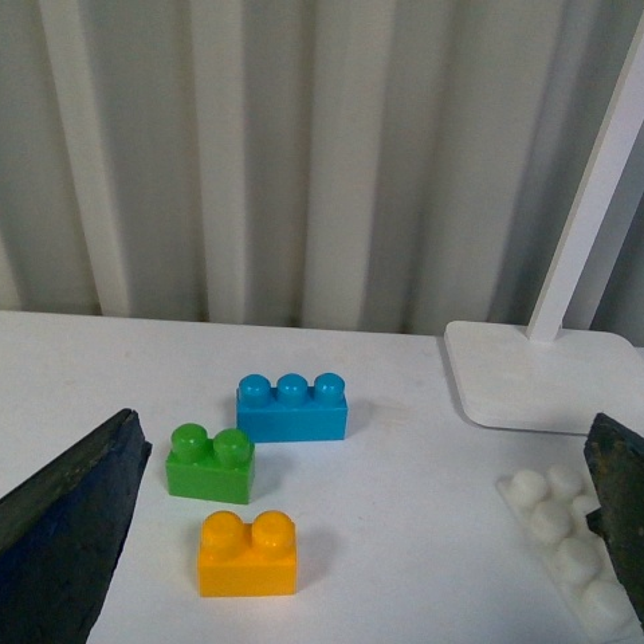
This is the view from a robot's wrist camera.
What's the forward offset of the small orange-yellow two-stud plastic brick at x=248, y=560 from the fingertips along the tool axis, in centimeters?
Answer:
14.3 centimeters
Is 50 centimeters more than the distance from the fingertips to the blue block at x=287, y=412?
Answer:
yes
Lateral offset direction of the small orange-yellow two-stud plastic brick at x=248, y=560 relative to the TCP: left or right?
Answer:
left
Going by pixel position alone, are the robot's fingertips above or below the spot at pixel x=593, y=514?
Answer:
above
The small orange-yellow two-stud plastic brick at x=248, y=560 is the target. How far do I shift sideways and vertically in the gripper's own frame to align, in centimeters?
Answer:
left: 4.8 centimeters, down: 23.1 centimeters
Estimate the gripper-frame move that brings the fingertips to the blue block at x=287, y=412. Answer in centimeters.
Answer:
left: 2.7 centimeters, down: 22.6 centimeters, forward: 28.6 centimeters
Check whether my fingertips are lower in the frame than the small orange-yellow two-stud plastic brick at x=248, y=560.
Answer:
no
